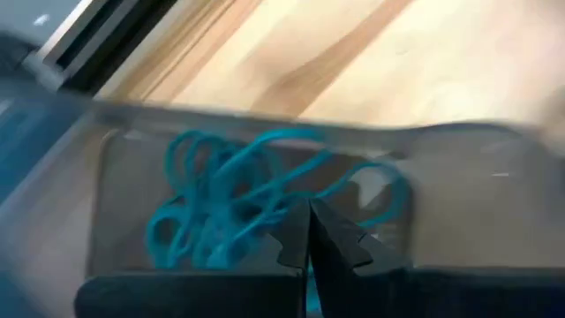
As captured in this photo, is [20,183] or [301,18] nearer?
[301,18]

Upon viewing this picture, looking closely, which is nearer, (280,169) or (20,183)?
(280,169)

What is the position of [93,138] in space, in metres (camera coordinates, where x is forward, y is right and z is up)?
(0.165, -0.111, 0.013)

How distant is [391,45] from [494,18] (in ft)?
0.164

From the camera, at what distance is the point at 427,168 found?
14.3 centimetres

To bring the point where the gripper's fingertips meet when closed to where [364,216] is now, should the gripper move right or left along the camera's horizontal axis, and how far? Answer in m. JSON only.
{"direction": "right", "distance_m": 0.031}

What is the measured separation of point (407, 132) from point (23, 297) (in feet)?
0.772

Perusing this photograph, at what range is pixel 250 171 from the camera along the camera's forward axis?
0.486 ft

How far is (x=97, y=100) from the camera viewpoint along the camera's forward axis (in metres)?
0.165

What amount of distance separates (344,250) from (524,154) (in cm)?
12.7

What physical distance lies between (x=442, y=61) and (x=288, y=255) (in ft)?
0.431

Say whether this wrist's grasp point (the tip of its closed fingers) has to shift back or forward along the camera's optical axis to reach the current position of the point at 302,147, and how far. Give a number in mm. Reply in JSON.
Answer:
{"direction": "forward", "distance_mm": 38}

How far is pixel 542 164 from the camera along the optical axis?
0.136 meters

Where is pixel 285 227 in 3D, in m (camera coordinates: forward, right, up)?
(0.077, 0.000, -0.018)

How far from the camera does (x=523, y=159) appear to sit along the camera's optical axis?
0.137 metres

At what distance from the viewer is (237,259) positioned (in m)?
0.139

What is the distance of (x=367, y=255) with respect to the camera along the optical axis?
0.062m

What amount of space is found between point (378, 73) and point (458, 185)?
0.226 ft

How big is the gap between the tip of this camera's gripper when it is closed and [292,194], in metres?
0.037

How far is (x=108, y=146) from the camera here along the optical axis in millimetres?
163

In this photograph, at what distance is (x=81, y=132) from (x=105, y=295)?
166mm

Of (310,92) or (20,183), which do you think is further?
(20,183)

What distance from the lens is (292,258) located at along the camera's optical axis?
0.200 ft

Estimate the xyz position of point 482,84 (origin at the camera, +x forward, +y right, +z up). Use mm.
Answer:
(139, 97, 38)

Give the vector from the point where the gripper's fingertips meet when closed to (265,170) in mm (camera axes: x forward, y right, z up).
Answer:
(38, -20, 15)
